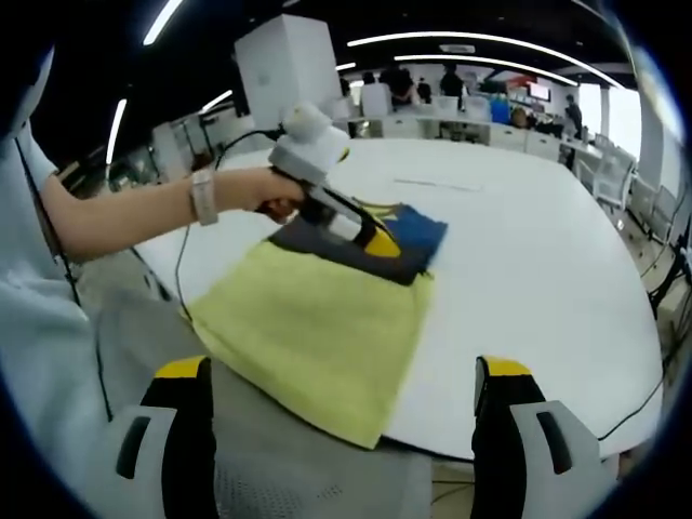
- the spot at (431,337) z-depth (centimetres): 24.5
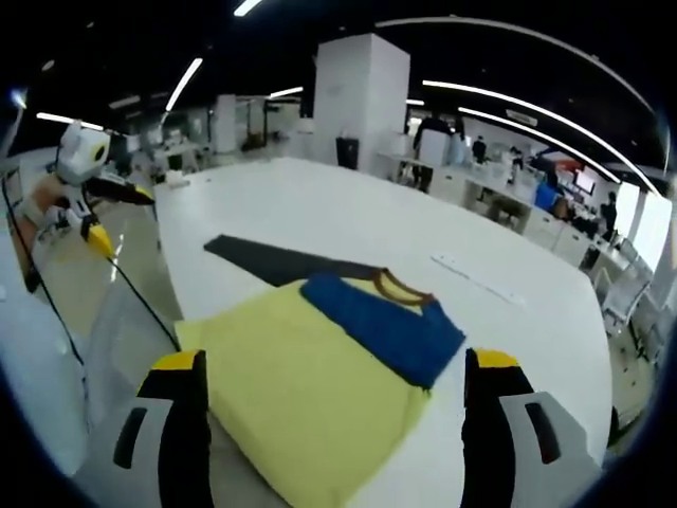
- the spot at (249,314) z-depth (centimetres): 36.9
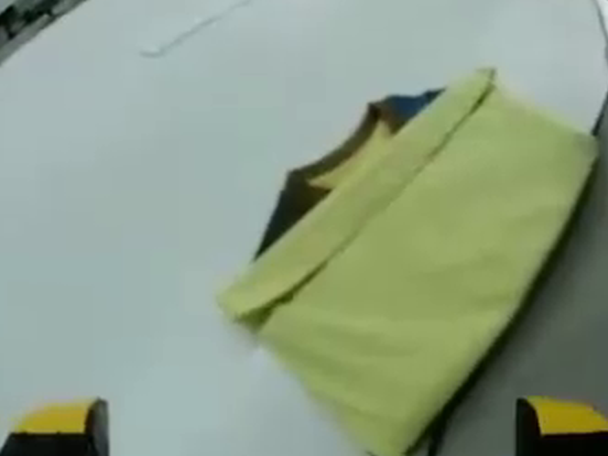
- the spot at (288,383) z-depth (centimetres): 25.7
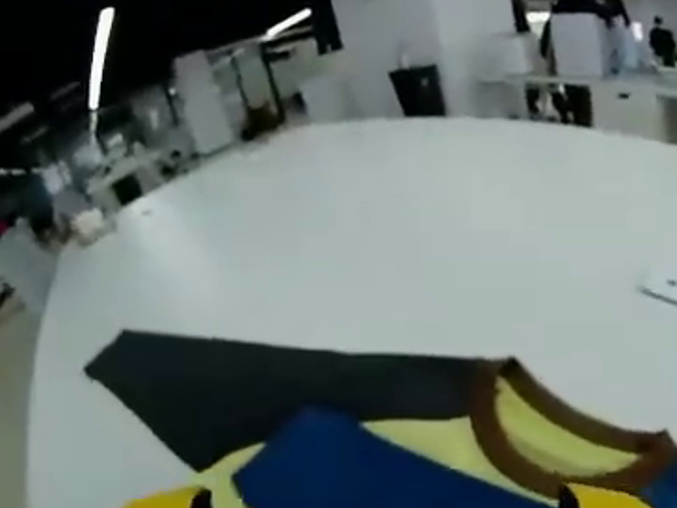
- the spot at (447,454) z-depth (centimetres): 20.6
